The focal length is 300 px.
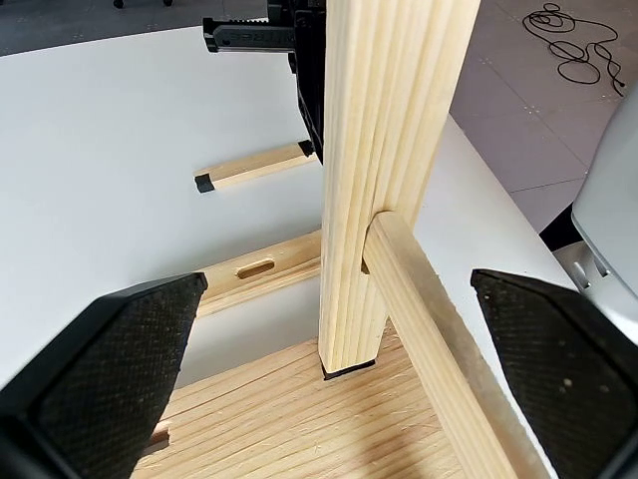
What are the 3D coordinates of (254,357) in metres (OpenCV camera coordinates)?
(-0.057, 0.076, 0.234)

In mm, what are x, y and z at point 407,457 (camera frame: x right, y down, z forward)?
(46, 118, 181)

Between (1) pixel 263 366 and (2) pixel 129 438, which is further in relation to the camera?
(1) pixel 263 366

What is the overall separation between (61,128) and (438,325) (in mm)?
484

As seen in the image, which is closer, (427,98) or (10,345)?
(427,98)

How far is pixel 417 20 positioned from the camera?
0.07 metres

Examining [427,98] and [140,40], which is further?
[140,40]

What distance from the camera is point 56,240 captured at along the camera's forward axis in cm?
28.6

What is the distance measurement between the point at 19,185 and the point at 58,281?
0.15 metres

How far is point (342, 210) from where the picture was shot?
4.47 inches

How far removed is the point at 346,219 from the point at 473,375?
67 mm

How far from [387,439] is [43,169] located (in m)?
0.43

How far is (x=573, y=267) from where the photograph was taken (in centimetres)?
26.8

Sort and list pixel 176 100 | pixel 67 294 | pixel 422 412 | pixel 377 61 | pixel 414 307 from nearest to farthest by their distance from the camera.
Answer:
pixel 377 61
pixel 414 307
pixel 422 412
pixel 67 294
pixel 176 100

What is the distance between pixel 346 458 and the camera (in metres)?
0.18

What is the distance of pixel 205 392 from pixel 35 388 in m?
0.17

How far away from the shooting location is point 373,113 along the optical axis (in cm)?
9.0

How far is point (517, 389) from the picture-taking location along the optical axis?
81mm

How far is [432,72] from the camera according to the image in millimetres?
85

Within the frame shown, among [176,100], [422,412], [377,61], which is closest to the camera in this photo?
[377,61]

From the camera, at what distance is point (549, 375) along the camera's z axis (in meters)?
0.06

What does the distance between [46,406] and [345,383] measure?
177 millimetres

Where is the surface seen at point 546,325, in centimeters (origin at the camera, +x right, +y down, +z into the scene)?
(4.6, 1.4, 6.4)
